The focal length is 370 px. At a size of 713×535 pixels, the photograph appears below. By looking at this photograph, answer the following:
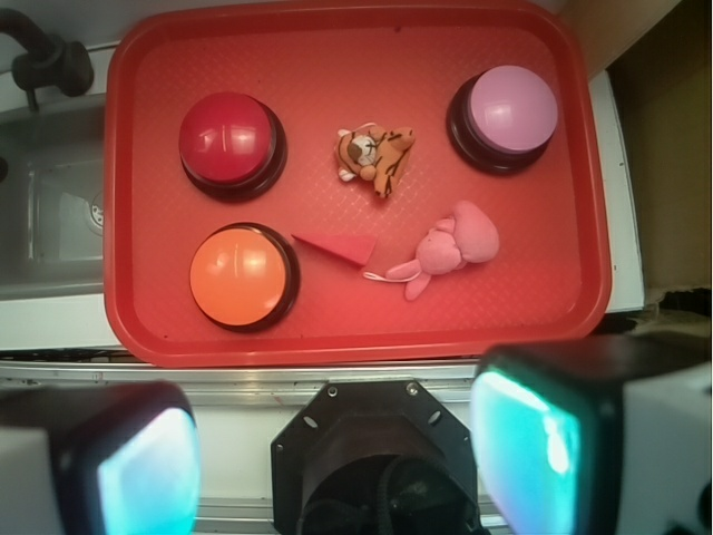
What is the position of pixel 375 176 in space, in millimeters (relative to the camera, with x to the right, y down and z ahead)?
(29, -75, 288)

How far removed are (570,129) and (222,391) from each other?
0.379 m

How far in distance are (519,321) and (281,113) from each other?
270 mm

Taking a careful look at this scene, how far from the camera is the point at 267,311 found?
0.274 metres

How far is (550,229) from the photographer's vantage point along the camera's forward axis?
0.312m

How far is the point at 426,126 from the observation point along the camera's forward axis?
0.314 metres

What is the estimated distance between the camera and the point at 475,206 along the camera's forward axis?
0.946 feet

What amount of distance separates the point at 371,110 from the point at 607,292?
0.254m

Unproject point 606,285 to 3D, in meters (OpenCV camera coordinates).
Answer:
(0.227, 0.011, 0.299)

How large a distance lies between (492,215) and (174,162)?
0.907 ft

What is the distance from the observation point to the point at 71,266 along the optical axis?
0.310 metres

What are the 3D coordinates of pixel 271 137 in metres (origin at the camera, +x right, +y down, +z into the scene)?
(-0.053, -0.106, 0.285)

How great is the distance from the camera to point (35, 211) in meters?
0.313

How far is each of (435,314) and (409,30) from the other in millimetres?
254

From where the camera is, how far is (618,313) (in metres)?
0.314

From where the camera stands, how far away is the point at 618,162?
319 millimetres

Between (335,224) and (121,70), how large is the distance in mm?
234

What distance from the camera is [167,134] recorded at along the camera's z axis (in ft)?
1.020
